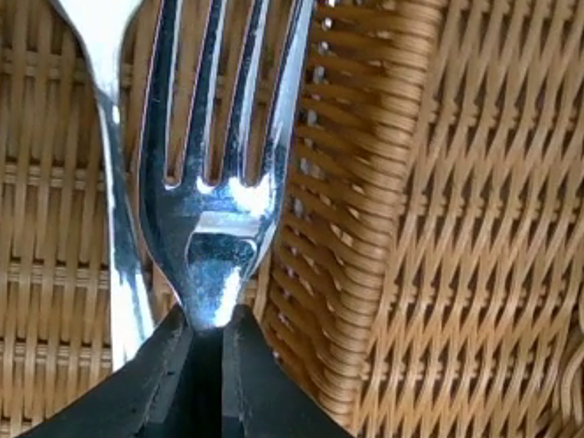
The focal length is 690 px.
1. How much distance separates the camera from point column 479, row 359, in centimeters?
21.5 cm
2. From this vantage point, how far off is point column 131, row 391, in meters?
0.093 m
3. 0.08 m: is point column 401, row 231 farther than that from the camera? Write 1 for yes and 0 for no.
1
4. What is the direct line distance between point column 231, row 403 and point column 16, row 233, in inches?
4.3 in
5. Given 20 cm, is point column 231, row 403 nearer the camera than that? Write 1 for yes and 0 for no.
1
